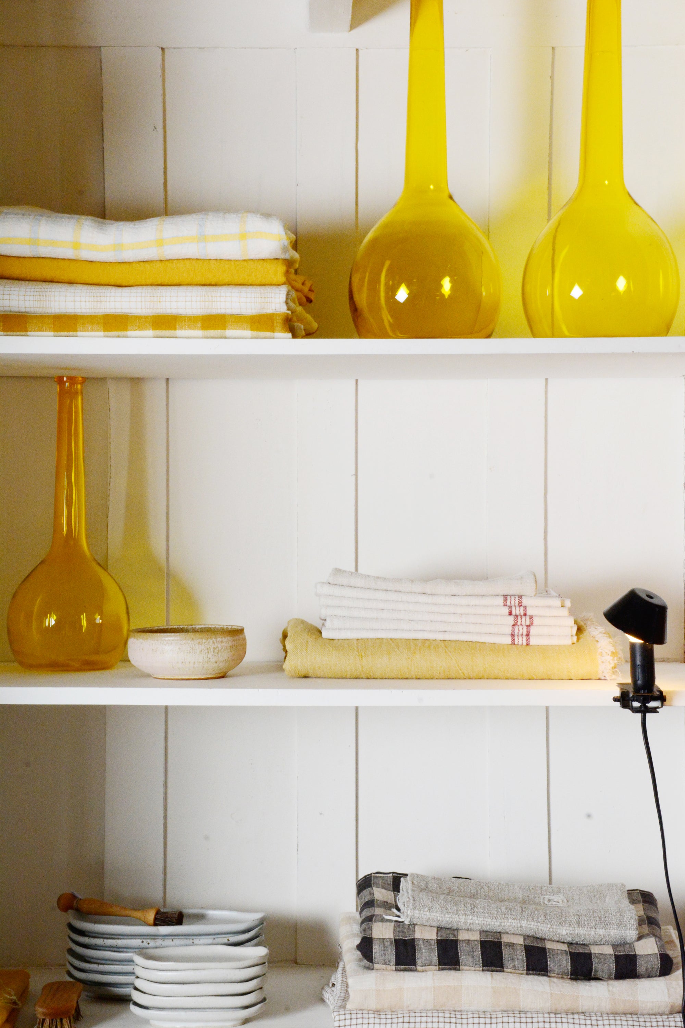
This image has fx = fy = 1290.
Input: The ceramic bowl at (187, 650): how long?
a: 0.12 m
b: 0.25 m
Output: a
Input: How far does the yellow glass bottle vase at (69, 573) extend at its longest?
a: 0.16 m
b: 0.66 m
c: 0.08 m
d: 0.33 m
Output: d
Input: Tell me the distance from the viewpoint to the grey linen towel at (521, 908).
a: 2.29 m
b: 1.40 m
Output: b
